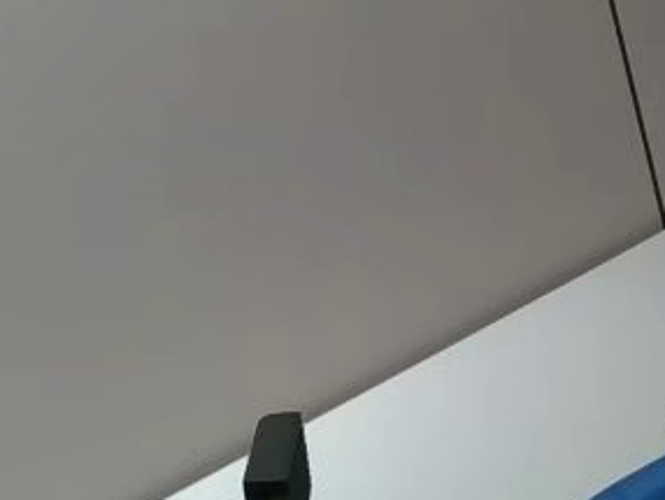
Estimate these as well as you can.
line length pixel [447, 396] to pixel [261, 463] (cm): 38
pixel [577, 119] z-depth (cm): 59
direct distance pixel [384, 305]–pixel [108, 338] (cm): 16
camera depth of pixel [303, 112] (cm): 53
front-most of pixel [447, 396], pixel [261, 463]: pixel [261, 463]
